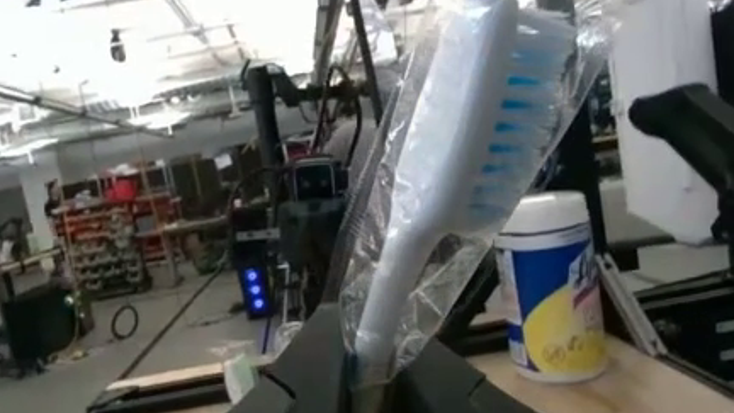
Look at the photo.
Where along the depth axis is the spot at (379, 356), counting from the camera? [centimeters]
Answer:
8
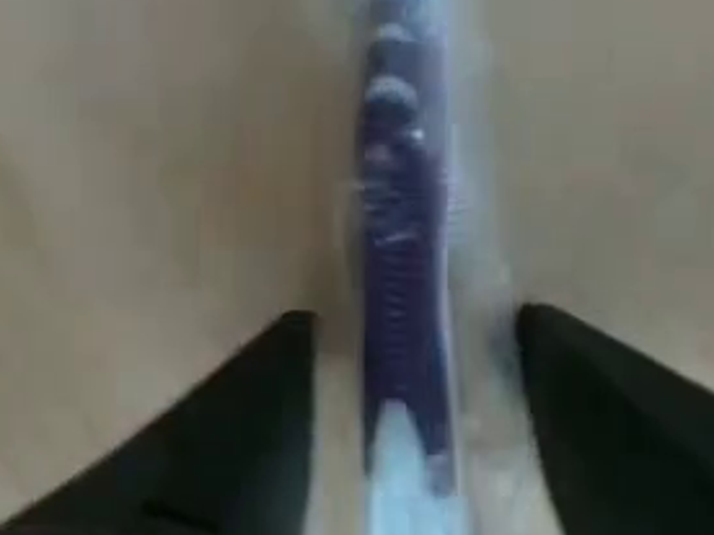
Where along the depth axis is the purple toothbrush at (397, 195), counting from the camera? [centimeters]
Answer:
10
